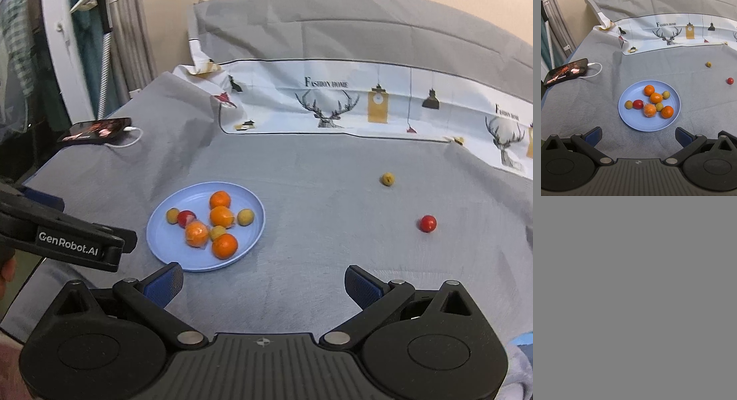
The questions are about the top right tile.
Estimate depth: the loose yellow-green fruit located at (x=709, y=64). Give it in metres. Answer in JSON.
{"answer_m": 0.444}
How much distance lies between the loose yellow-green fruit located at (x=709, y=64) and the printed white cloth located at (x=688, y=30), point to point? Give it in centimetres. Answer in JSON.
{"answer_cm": 30.9}
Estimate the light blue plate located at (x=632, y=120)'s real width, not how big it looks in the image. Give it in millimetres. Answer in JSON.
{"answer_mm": 199}
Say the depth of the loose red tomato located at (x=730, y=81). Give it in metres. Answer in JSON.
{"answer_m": 0.367}
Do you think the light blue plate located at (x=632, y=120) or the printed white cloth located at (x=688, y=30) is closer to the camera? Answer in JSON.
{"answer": "light blue plate"}
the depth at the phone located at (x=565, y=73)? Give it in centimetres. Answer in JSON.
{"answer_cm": 27.5}
